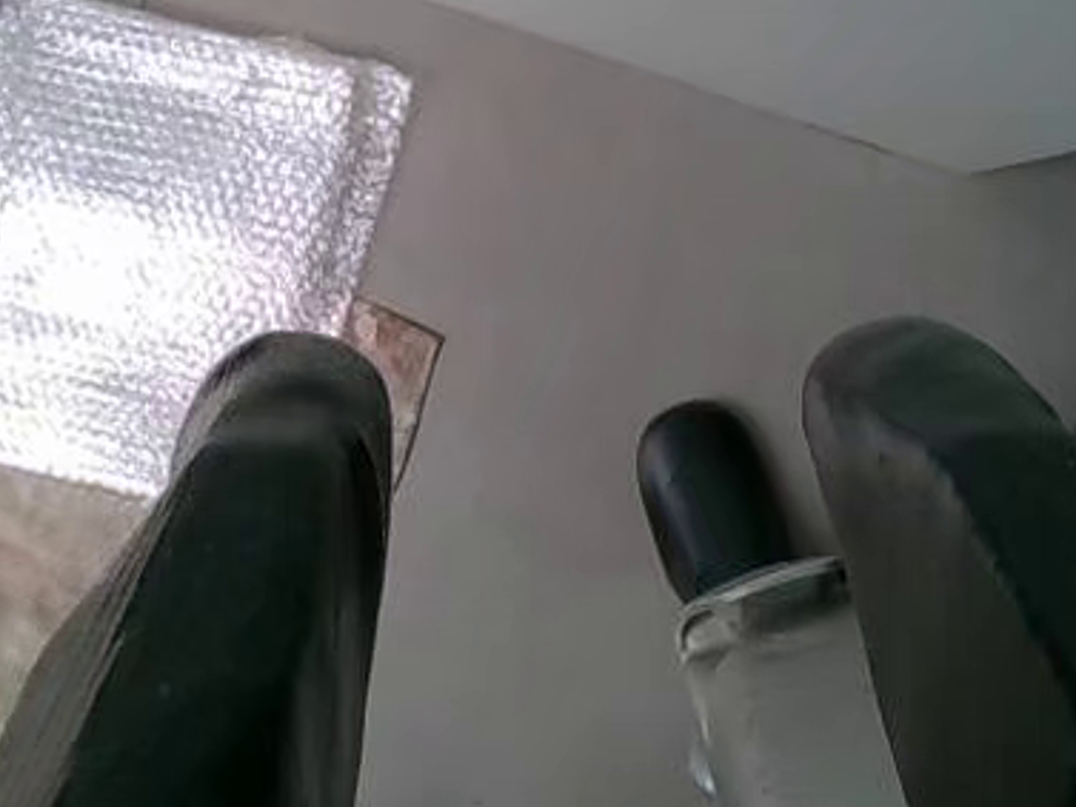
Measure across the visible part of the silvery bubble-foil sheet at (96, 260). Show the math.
True size ≈ 28.4 cm
Edges: (49, 471), (152, 18)
Size in the image = √((152 − 49)² + (471 − 18)²) = 465 px
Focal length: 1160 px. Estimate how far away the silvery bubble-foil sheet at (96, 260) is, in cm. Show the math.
Depth = focal length × true size / size in the image = 1160 × 28.4 / 465 = 70.8 cm
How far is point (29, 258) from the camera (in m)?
0.702
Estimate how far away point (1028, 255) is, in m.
0.637
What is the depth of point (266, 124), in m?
0.676
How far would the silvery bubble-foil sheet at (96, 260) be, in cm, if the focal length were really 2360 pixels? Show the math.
Depth = focal length × true size / size in the image = 2360 × 28.4 / 465 = 144.1 cm
